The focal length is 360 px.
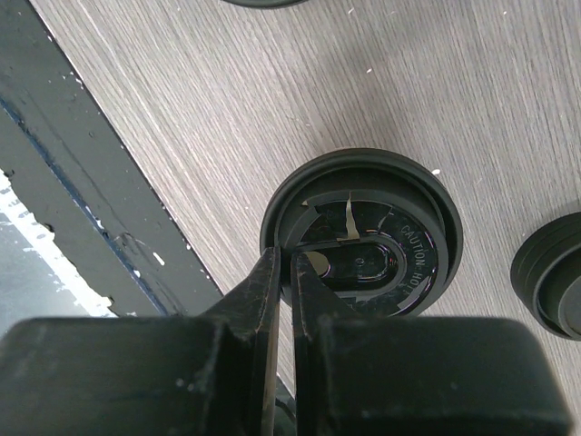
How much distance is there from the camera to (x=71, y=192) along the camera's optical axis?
0.272m

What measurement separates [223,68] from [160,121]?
58mm

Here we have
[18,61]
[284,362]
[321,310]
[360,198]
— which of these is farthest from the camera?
[284,362]

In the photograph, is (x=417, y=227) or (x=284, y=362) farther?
(x=284, y=362)

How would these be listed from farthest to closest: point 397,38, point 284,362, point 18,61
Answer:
point 284,362 > point 18,61 > point 397,38

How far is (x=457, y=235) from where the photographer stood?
145 mm

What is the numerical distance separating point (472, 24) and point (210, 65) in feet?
0.516

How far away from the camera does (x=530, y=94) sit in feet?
0.699

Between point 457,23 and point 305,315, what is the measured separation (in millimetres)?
201

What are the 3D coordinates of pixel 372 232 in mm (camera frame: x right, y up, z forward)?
(32, -6, 139)

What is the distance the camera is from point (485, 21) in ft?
0.654

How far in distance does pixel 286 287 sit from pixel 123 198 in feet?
0.603

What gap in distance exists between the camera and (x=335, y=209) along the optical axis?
0.138m

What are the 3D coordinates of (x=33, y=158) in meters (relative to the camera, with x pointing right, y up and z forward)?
(-0.192, 0.044, 0.260)

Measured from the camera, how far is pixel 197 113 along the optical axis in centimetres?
23.8

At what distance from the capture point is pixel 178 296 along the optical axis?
0.307 m

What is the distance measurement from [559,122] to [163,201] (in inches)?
10.71

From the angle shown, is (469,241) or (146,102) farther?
(469,241)

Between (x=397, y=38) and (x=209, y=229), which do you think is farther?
(x=209, y=229)

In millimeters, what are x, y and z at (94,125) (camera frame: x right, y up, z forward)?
(-139, 65, 249)

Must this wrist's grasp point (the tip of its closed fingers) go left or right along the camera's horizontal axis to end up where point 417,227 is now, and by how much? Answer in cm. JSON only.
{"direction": "right", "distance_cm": 5.1}

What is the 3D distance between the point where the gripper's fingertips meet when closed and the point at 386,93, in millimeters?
134

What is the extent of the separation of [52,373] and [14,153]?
300mm

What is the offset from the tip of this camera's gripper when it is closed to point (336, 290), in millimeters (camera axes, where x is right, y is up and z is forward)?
(22, -13, 1)

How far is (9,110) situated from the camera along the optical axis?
0.812 feet

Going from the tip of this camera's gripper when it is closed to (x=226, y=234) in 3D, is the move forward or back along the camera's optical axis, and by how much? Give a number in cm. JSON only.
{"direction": "forward", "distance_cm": 12.7}

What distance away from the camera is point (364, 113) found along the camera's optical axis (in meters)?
0.228
